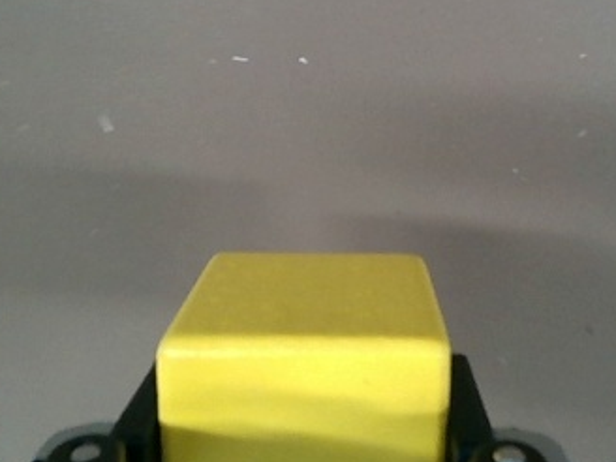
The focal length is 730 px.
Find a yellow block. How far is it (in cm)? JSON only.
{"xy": [307, 361], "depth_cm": 12.4}
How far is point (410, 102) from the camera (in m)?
0.25
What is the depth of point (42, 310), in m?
0.27
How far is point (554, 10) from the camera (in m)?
0.24
